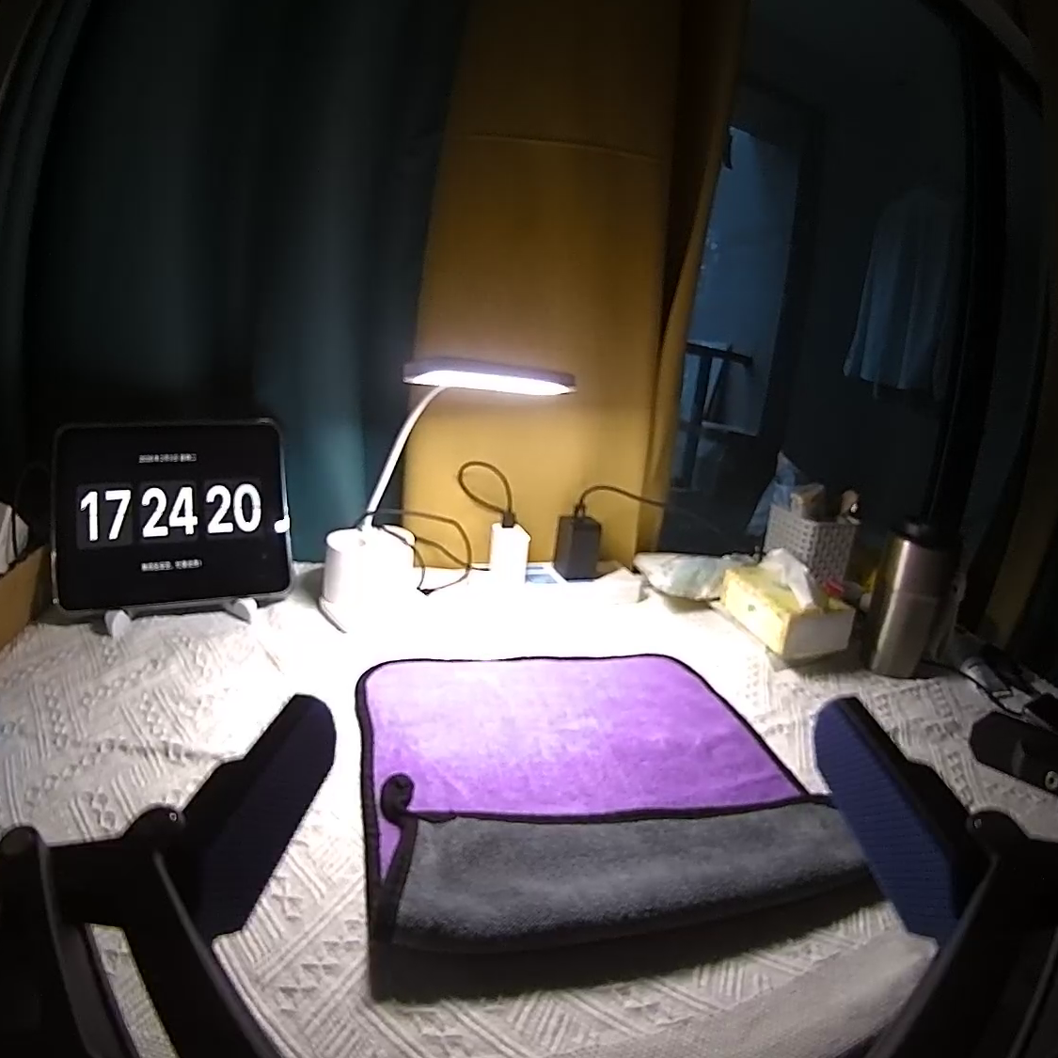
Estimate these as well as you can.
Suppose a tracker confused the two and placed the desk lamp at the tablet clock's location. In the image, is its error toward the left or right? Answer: left
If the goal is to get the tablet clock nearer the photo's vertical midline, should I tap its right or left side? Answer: left
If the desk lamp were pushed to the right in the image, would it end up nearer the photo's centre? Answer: yes
